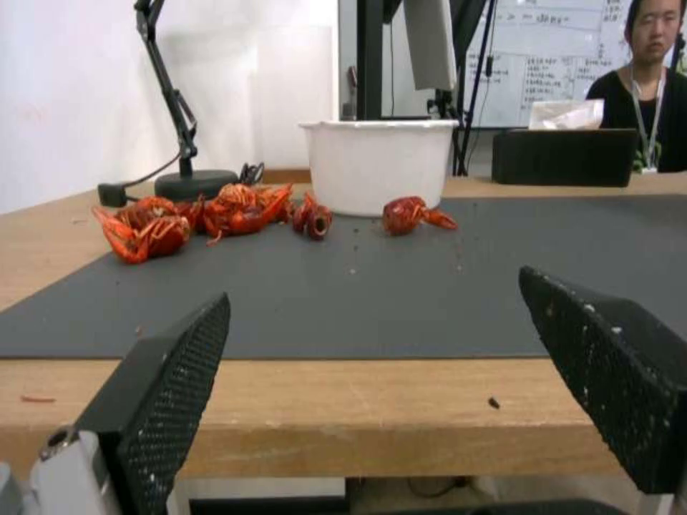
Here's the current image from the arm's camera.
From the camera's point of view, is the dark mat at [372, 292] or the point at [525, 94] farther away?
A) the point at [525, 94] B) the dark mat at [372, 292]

A)

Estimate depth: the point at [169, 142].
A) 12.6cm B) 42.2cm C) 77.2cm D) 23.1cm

C)

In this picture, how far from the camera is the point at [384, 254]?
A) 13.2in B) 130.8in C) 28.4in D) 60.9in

A)

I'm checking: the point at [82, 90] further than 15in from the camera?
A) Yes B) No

A)

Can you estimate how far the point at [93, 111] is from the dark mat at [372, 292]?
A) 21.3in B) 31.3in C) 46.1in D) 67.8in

B)

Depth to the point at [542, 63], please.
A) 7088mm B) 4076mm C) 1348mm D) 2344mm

D)

